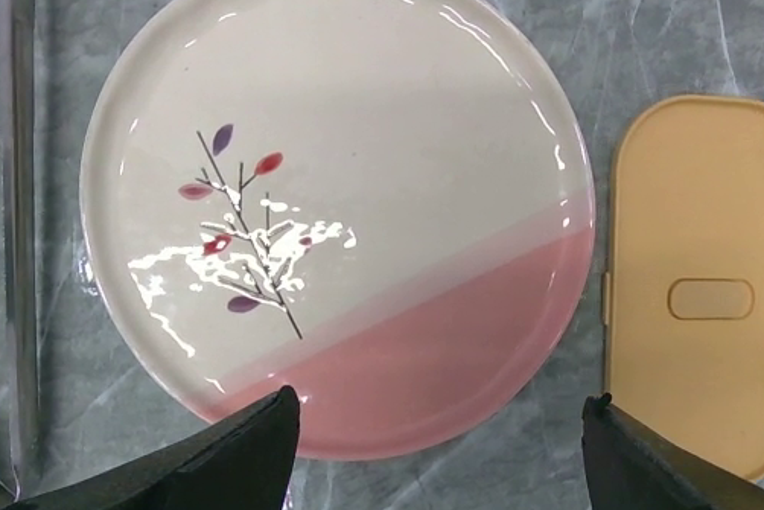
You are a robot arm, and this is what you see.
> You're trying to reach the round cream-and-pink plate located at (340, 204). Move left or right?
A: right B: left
B
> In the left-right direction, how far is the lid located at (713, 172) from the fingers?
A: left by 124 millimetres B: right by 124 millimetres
B
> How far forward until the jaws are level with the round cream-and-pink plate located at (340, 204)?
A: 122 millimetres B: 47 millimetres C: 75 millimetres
A
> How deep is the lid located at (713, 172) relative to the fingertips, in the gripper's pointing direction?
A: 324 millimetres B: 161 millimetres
B
